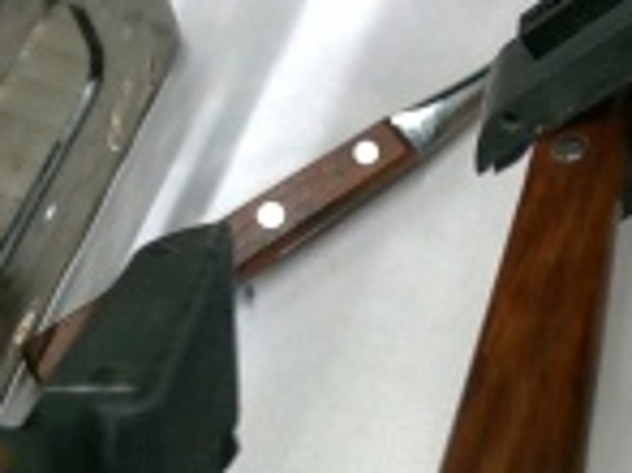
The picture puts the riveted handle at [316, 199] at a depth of 8.4 inches.
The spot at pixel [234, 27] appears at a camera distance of 9.7 inches.
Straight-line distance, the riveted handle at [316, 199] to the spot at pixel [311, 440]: 2.1 inches.
